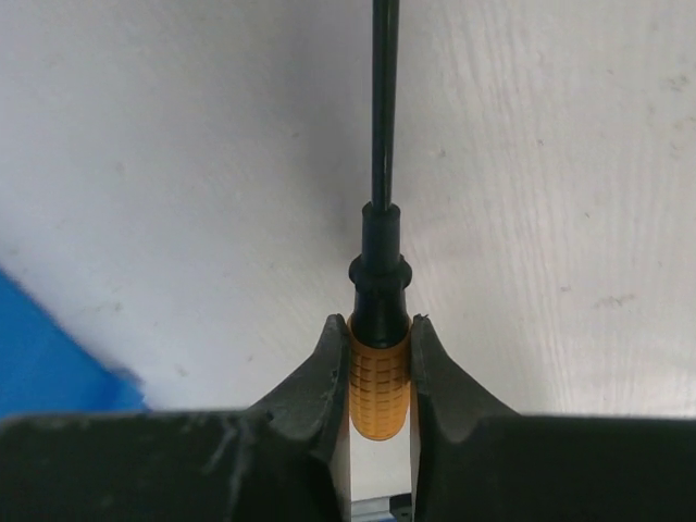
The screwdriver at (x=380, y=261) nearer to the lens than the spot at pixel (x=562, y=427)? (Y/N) N.
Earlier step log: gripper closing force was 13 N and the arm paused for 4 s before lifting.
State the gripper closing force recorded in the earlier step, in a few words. 13 N
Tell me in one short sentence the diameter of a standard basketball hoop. A standard basketball hoop is 18 inches (about 46 cm) in diameter.
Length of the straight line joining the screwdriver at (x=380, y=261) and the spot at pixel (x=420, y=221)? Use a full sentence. The straight-line distance between the screwdriver at (x=380, y=261) and the spot at pixel (x=420, y=221) is 50 mm.
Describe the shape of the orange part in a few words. Rounded cylinder with a domed end
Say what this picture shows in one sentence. A gripper holds a screwdriver-like tool with an orange and black handle and a long dark shaft above a pale, scuffed surface, with something blue at the left edge.
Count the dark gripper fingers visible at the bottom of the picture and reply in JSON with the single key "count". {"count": 2}
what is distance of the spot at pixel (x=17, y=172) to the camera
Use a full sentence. From the viewpoint of this photo, the spot at pixel (x=17, y=172) is 161 mm away.
